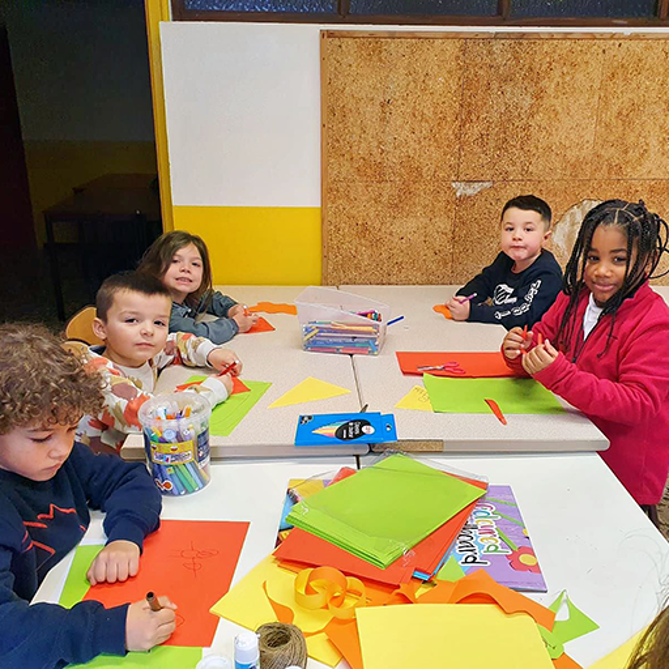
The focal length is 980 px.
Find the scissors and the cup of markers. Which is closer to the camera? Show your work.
Scissors: at (444, 367), depth ~ 205.9 cm
Cup of markers: at (177, 442), depth ~ 156.8 cm
Comparison: 156.8 < 205.9
Answer: cup of markers
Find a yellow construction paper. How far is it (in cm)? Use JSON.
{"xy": [309, 392], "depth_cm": 193.4}
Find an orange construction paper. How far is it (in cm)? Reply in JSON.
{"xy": [183, 574], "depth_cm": 140.8}
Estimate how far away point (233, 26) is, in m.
2.69
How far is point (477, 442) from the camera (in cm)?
170.7
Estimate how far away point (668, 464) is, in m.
1.90
